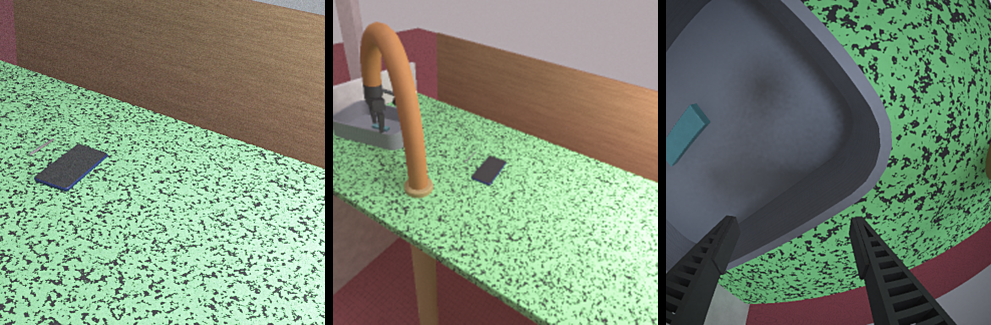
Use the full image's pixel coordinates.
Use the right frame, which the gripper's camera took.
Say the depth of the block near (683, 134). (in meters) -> 0.128 m
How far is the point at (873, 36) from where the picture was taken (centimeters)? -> 12.8 cm
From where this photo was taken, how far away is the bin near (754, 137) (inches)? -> 5.9 in
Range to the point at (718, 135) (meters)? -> 0.145 m
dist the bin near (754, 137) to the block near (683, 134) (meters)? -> 0.070 m
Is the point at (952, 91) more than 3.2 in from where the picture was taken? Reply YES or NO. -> YES
